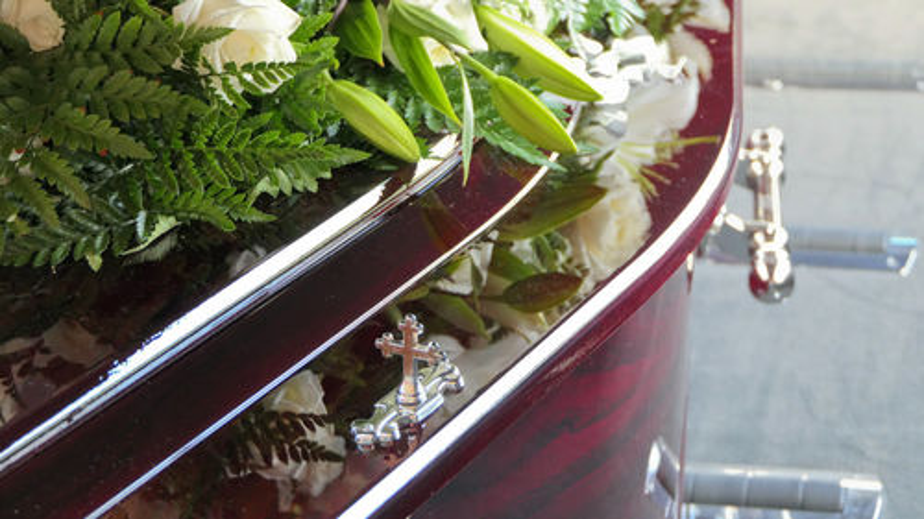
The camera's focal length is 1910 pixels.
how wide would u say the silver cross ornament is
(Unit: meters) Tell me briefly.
0.06 m wide.
